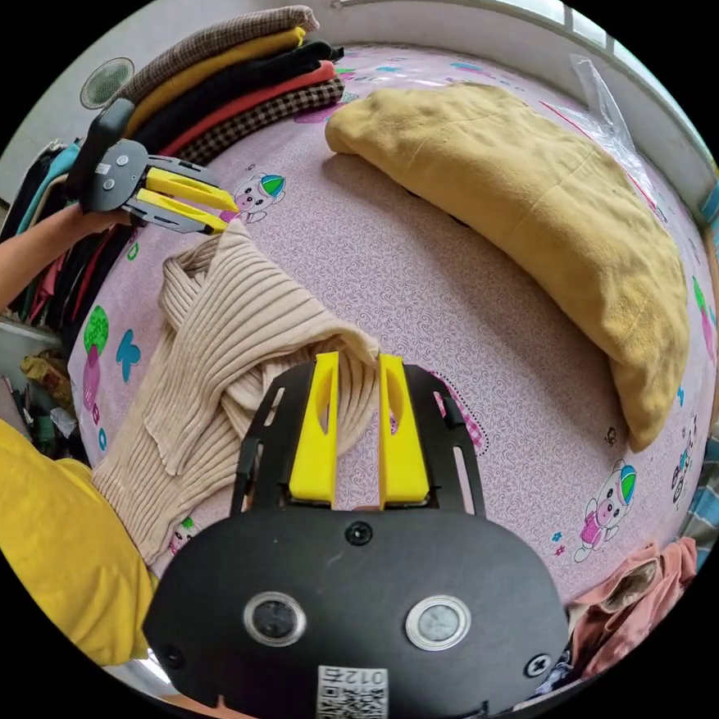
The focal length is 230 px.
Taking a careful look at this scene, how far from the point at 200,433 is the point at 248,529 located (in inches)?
9.12

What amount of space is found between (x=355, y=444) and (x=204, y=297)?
0.704ft

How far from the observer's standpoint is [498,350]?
20.4cm

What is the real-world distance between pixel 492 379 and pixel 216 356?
26.4cm

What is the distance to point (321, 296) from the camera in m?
0.234

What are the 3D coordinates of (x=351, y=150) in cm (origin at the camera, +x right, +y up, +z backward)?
(-1.0, 30.7, -25.5)

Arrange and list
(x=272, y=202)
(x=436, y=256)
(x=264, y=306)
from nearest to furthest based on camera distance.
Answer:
(x=264, y=306), (x=436, y=256), (x=272, y=202)

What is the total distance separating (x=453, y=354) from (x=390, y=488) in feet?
0.570

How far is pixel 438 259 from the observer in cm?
22.7

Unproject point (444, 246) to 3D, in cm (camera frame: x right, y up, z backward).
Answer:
(9.6, 12.5, -22.9)

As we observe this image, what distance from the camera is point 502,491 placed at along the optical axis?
0.591 feet

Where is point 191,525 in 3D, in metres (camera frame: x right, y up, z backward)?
(-0.225, -0.226, -0.211)

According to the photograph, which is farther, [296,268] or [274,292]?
[296,268]

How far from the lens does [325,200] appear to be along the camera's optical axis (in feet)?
0.863

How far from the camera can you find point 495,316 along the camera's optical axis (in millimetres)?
210

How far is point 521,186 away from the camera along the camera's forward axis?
0.451 feet

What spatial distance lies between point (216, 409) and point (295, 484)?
0.665 ft

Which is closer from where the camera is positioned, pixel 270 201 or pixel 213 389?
pixel 213 389

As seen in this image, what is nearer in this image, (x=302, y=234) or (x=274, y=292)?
(x=274, y=292)

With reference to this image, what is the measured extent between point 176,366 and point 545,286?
0.408 m

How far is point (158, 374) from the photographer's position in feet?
0.795

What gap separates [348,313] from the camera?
22.6 centimetres

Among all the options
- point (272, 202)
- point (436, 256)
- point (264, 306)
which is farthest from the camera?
point (272, 202)
